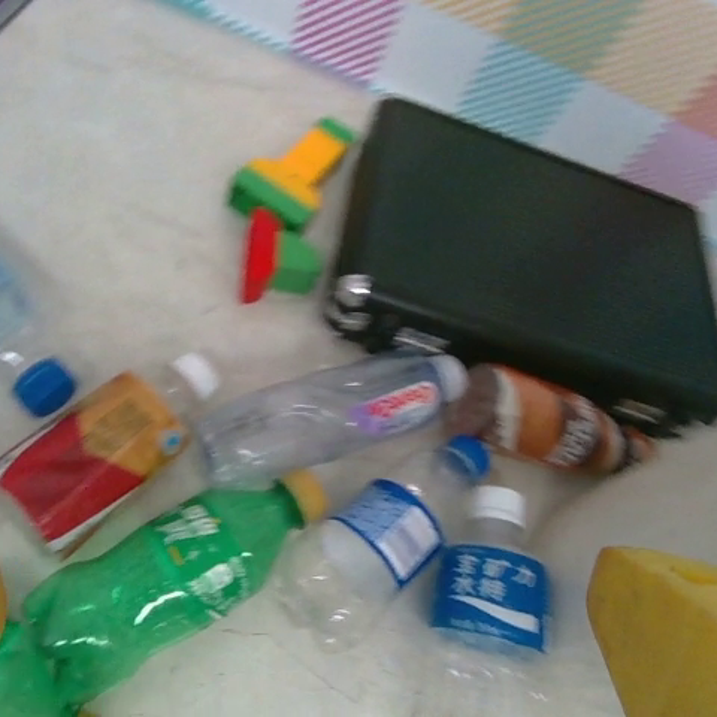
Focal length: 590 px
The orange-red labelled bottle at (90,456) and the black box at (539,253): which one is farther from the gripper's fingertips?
the black box
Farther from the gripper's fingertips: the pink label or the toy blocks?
the toy blocks
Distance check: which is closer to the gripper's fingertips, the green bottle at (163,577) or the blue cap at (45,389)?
the green bottle
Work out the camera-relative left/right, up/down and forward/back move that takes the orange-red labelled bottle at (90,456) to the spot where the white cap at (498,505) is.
right by 0.225 m; down by 0.039 m; forward by 0.056 m
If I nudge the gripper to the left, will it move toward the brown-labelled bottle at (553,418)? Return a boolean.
false
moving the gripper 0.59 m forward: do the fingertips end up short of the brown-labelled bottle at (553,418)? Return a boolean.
false
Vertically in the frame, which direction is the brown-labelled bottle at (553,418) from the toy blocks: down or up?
down
